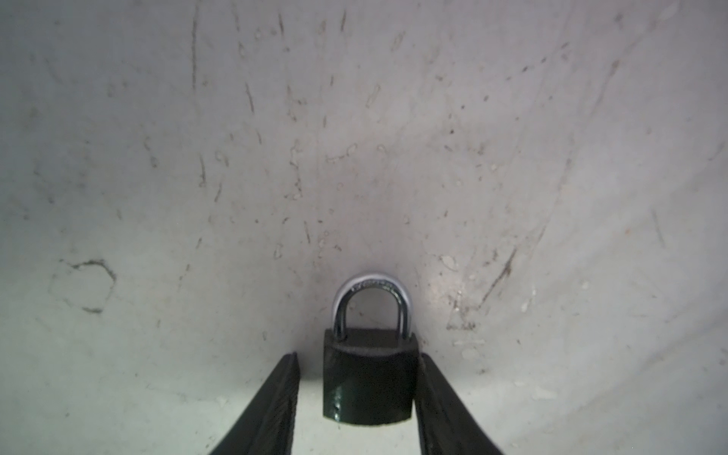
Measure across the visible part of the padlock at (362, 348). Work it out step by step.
Actual size: about 3.1 cm
Edge pixels: (323, 348), (418, 350)
Size in the image = sqrt((418 - 323)^2 + (350 - 348)^2) = 95 px
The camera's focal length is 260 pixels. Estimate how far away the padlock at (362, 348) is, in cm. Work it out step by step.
Distance = focal length * actual size / size in the image = 260 * 3.1 / 95 = 8.5 cm
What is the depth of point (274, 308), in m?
0.092
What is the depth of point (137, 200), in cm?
8.3
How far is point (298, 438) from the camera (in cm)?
10.5
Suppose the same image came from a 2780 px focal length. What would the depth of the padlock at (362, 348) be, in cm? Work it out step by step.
Distance = focal length * actual size / size in the image = 2780 * 3.1 / 95 = 90.7 cm
